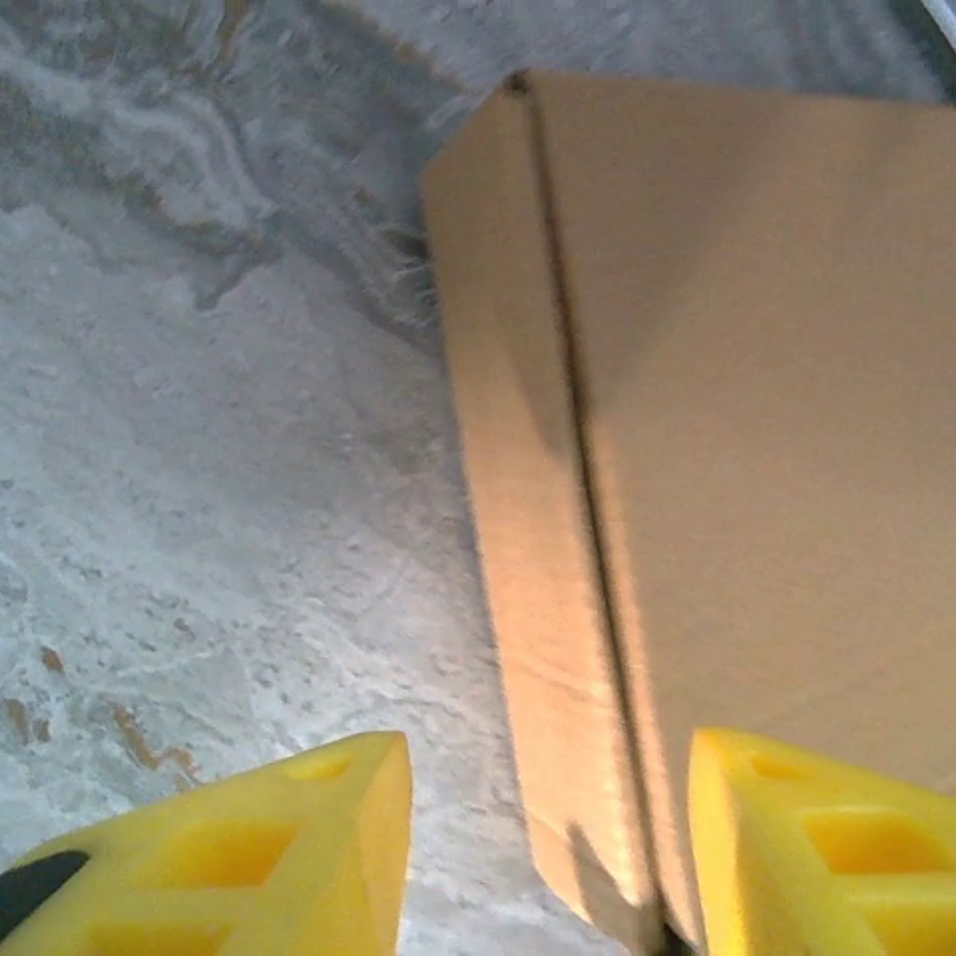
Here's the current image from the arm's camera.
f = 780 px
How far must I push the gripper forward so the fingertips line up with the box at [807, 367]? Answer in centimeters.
~7 centimeters

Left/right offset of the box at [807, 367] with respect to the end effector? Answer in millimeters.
Right: 47 millimeters

